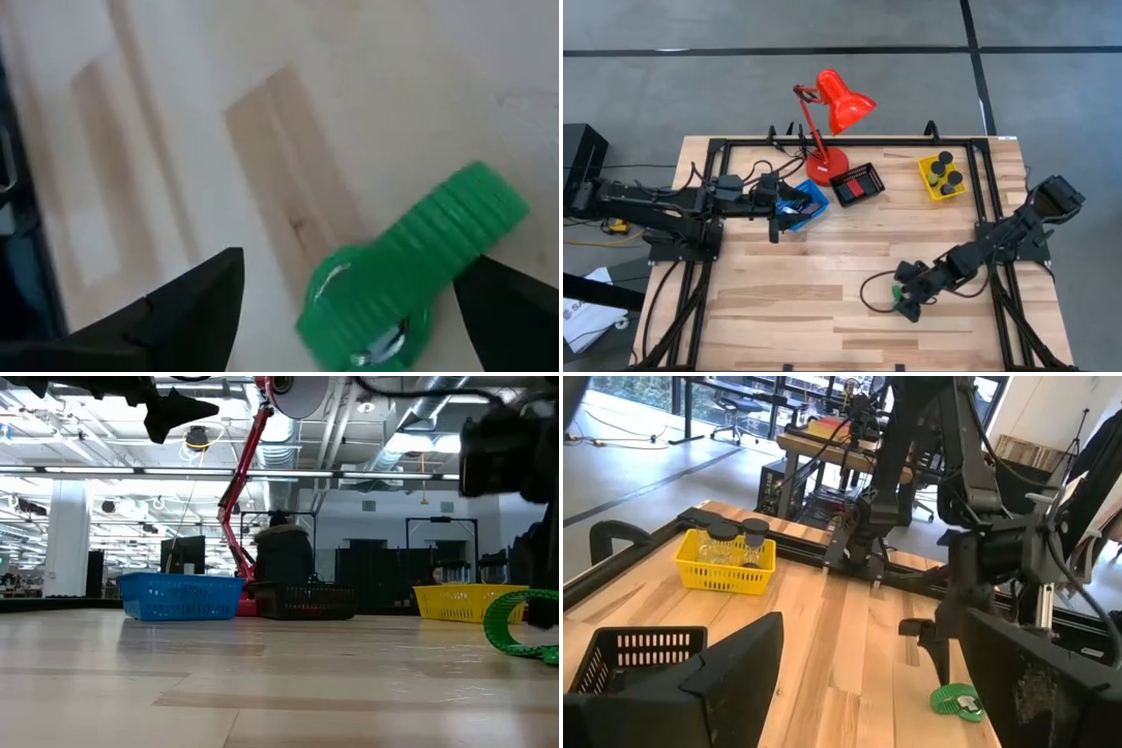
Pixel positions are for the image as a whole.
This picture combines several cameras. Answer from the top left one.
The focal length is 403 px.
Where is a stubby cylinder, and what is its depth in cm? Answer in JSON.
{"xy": [411, 281], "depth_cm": 9.4}
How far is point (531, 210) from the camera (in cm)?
11.5
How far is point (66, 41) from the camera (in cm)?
22.7
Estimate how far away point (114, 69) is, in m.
0.206
